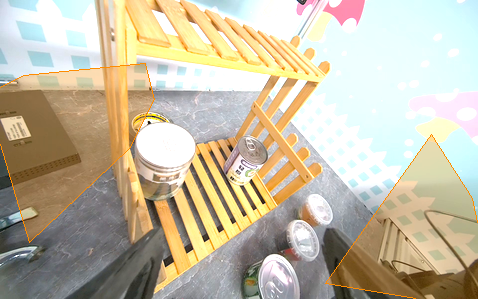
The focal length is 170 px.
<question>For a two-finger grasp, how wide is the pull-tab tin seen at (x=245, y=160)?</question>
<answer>~6.9 cm</answer>
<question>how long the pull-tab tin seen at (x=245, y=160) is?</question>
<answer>~11.0 cm</answer>
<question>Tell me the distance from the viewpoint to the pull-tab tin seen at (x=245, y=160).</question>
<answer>~33.9 cm</answer>
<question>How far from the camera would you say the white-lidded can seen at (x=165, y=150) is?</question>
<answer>~24.3 cm</answer>
